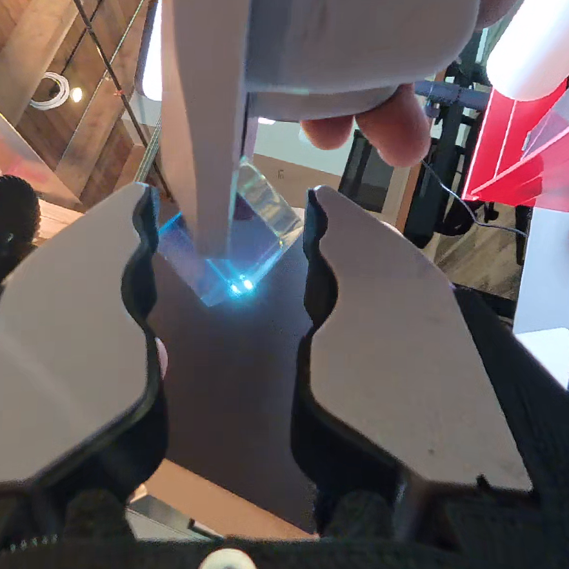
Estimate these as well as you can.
Say the depth of the cube near (259, 228). Answer in inches. Tell me briefly.
=> 4.9 inches.
Say the depth of point (548, 379). Answer in inches. Tell me briefly.
=> 3.3 inches.
Say the depth of point (93, 122). Answer in inches. Tell me briefly.
=> 176.5 inches.
Say the depth of point (209, 118). Answer in inches. Tell me briefly.
=> 3.5 inches.
Say the depth of point (204, 382). Answer in inches. Tell me briefly.
=> 22.7 inches.
